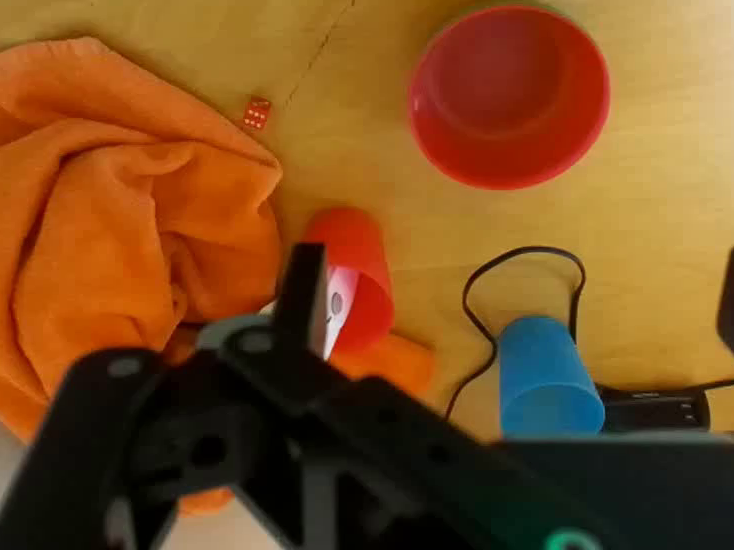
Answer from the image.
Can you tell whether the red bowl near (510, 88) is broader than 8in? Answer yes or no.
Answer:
No.
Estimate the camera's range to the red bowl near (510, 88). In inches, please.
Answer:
About 18.7in.
